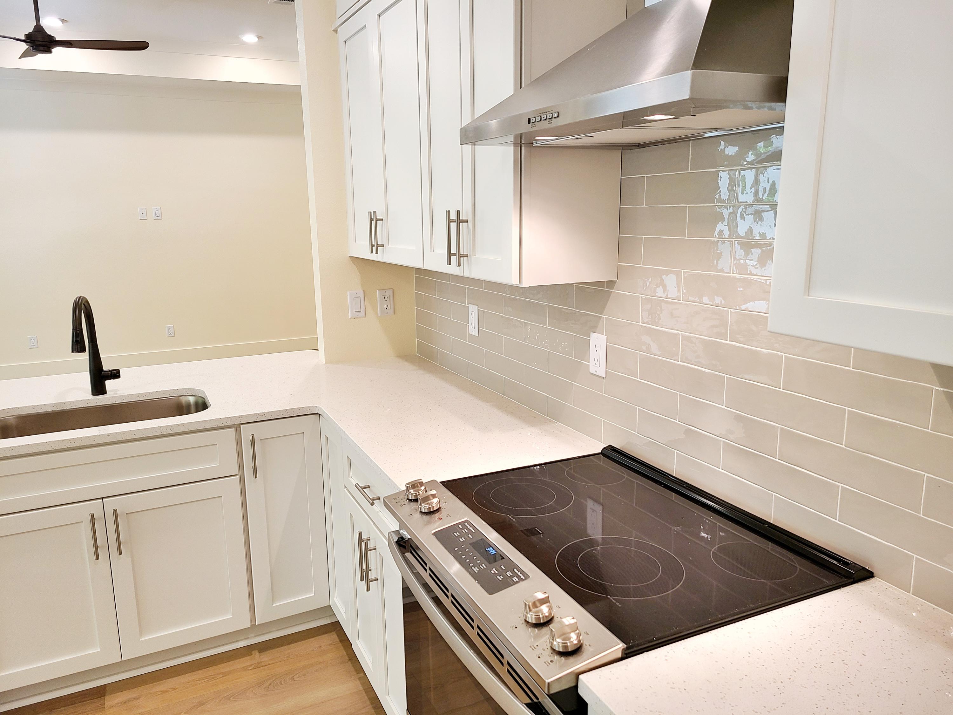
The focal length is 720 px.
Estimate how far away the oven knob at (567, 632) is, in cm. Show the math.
Edges: (566, 616), (566, 652)
Actual size ~ 5.5 cm
Size in the image = 652 - 616 = 36 px
Depth = focal length * actual size / size in the image = 720 * 5.5 / 36 = 110.0 cm
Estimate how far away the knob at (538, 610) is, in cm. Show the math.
Edges: (538, 591), (538, 624)
Actual size ~ 5.4 cm
Size in the image = 624 - 591 = 33 px
Depth = focal length * actual size / size in the image = 720 * 5.4 / 33 = 117.8 cm
